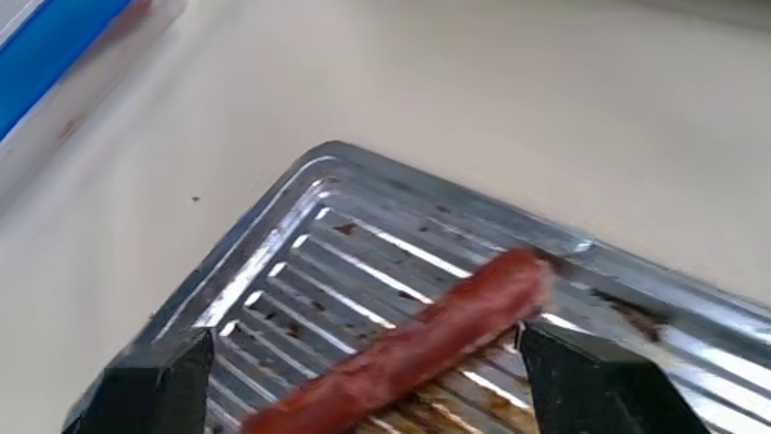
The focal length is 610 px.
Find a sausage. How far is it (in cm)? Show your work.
Position in the image: (505, 293)
Edge pixels: (382, 333), (417, 387)
Apparent size = √((417 - 382)² + (387 - 333)²) = 64 px
Real size ≈ 1.7 cm
Depth = focal length · real size / apparent size = 610 · 1.7 / 64 = 16.2 cm
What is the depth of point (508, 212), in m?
0.172
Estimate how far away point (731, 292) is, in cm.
14.2
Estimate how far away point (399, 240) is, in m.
0.185
